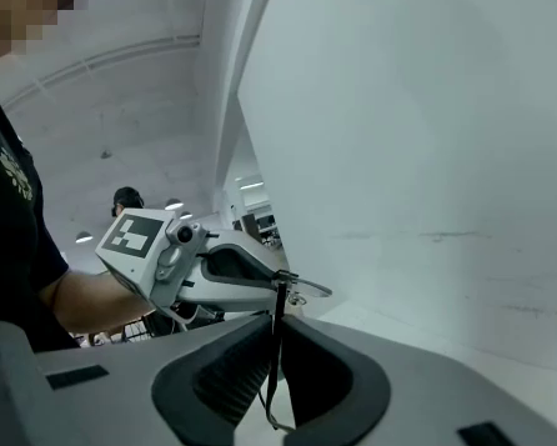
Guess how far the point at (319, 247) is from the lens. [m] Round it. 0.85 metres
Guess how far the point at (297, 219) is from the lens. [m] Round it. 0.97 metres
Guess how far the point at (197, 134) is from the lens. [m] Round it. 4.02 metres
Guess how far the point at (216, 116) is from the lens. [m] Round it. 1.87 metres
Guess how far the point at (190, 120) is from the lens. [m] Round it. 3.49 metres
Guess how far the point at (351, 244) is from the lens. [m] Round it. 0.64 metres
